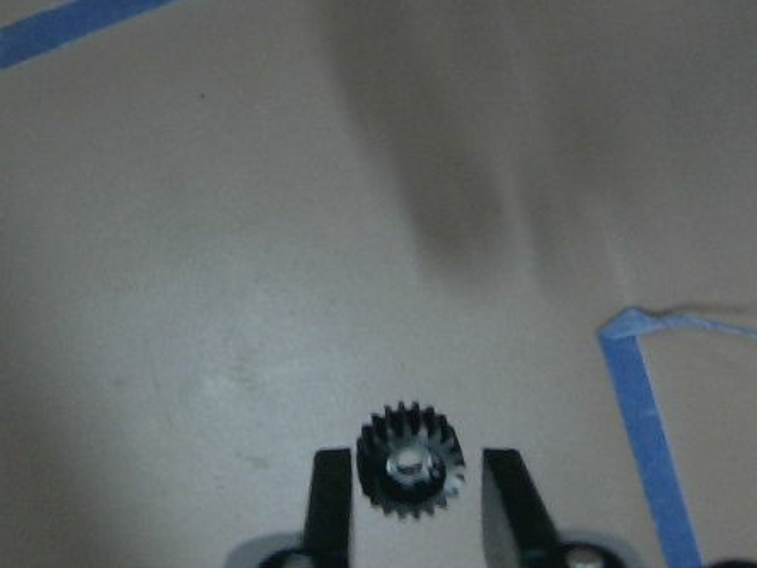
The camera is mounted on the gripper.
gap between jaw tips and the bearing gear at 406,456?
0.021 meters
